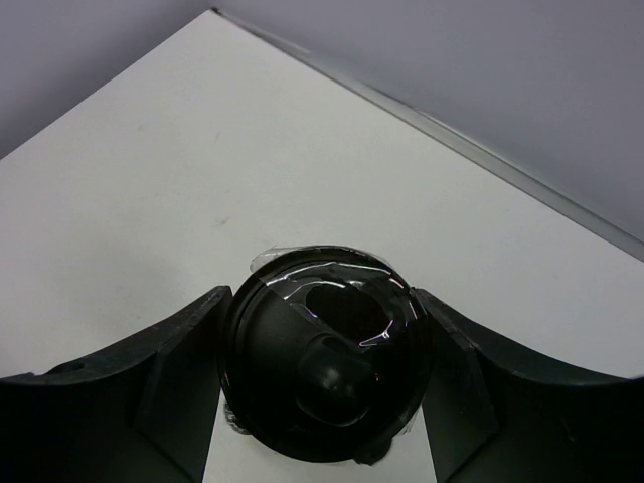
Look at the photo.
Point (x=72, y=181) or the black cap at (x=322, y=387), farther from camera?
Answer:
Point (x=72, y=181)
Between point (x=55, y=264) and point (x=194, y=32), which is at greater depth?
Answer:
Point (x=194, y=32)
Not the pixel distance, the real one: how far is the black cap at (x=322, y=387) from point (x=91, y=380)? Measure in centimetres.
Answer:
5.2 cm
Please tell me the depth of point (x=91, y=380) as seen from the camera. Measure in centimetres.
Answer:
6.2 cm
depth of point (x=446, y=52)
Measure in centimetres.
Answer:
50.5 cm
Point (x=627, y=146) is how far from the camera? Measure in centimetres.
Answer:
45.4 cm
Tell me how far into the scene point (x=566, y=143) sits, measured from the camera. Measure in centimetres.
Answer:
49.9 cm
